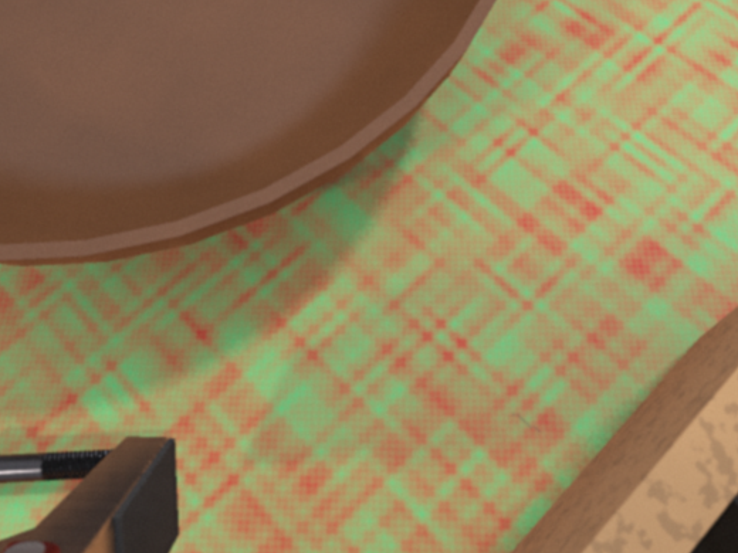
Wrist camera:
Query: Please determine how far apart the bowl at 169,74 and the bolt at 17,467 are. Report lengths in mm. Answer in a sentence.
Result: The distance is about 104 millimetres.
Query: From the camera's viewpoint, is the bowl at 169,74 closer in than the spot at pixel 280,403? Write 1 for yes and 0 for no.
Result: 0
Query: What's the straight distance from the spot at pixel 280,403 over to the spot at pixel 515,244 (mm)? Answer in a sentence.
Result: They're about 66 millimetres apart.
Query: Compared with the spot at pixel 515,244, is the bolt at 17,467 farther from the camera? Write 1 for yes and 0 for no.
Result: 0
